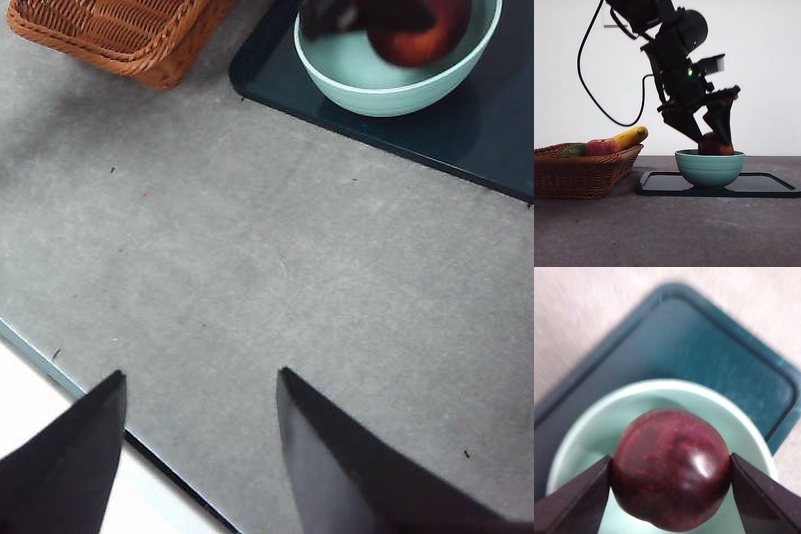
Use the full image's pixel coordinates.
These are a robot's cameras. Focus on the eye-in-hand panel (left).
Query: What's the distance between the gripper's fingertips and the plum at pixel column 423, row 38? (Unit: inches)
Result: 11 inches
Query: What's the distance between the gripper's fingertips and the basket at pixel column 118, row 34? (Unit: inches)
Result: 17 inches
